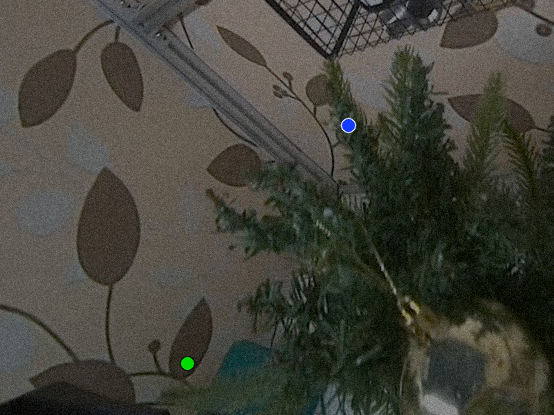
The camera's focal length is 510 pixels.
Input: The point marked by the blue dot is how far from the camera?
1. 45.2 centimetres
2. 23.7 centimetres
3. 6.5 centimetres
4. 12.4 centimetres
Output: 2
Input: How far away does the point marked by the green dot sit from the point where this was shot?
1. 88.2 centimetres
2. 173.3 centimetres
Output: 1
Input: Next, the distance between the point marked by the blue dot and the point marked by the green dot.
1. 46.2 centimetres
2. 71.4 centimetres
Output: 2
